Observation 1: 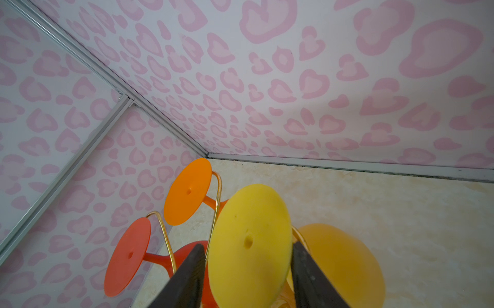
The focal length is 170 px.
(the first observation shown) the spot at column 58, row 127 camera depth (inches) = 21.1
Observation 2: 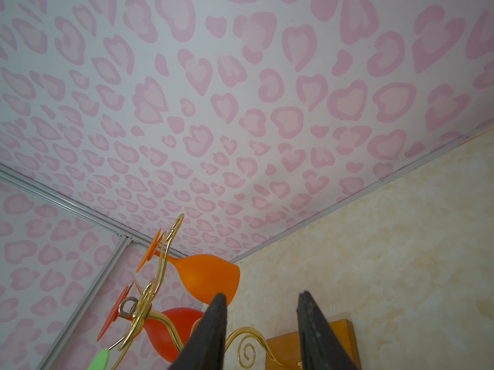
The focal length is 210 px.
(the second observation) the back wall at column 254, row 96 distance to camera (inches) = 16.6
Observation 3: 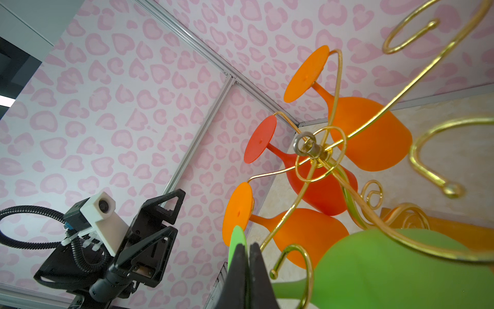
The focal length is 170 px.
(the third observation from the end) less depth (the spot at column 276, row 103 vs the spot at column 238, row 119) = spot at column 276, row 103
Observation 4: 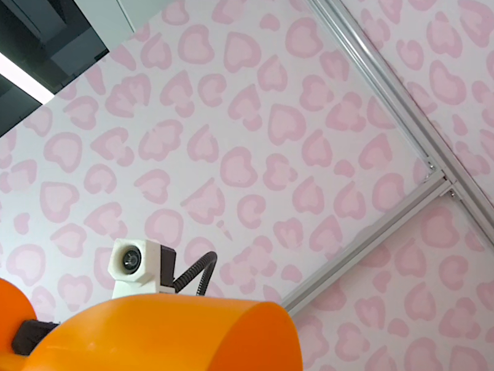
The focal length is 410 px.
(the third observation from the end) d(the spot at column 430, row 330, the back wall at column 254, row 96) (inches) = 17.8
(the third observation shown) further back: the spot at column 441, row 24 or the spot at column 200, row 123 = spot at column 200, row 123
